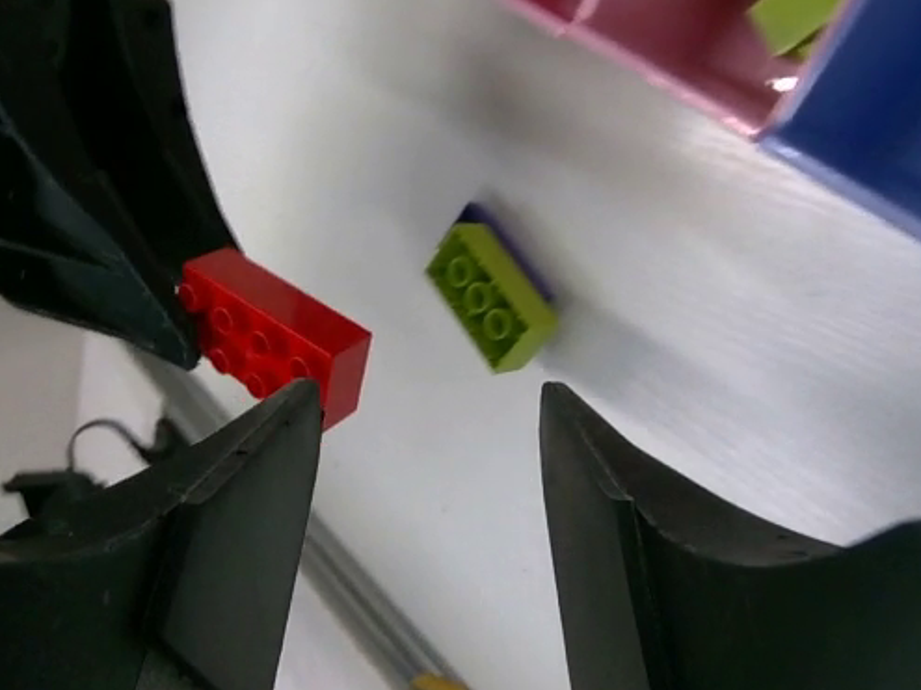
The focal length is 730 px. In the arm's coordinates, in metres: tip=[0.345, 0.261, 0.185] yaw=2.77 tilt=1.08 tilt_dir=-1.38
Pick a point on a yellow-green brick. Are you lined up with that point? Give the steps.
Yellow-green brick: at (473, 272)
Where the gripper would land, going straight down: (767, 346)
Gap right in the image ≈ -0.120 m
Gap up in the image ≈ 0.027 m
Image right, in the arm's axes = (cos(yaw), sin(yaw)) = (cos(2.77), sin(2.77)) = (-0.932, 0.363)
Image up, in the arm's axes = (-sin(yaw), cos(yaw)) = (-0.363, -0.932)
Move = gap right × image right + gap up × image up = -0.120 × (-0.932, 0.363) + 0.027 × (-0.363, -0.932) = (0.102, -0.069) m
New position = tip + move = (0.345, 0.261) + (0.102, -0.069) = (0.447, 0.192) m
Length of the move = √(0.102² + (-0.069)²) = 0.123 m
Lined up (within 0.02 m)? 0.123 ≥ 0.02, so no
